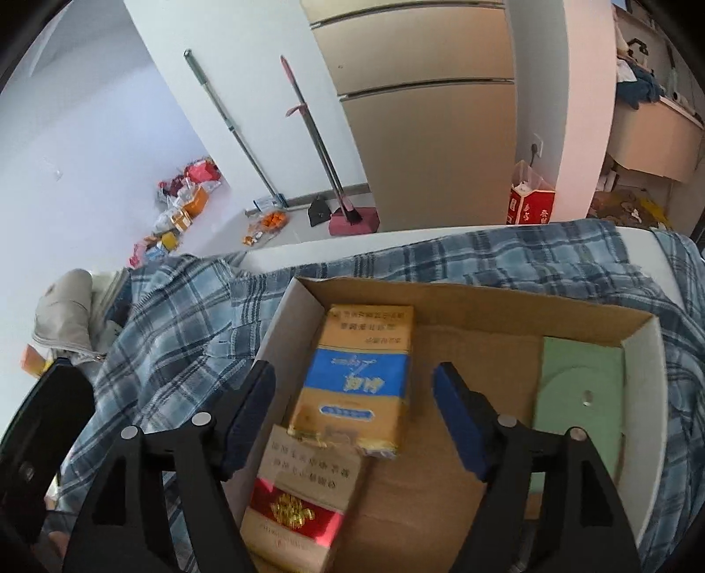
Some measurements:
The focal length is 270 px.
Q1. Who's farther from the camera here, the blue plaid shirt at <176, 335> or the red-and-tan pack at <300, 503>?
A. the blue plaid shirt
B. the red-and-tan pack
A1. A

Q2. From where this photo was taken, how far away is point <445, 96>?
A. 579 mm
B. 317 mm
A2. A

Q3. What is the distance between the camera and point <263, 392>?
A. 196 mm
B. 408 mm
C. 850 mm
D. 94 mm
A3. D

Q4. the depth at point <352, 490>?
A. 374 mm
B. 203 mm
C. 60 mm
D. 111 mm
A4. D

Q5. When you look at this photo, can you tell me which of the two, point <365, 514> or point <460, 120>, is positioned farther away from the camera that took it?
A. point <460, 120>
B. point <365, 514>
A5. A

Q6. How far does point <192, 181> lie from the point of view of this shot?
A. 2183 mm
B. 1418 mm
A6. A

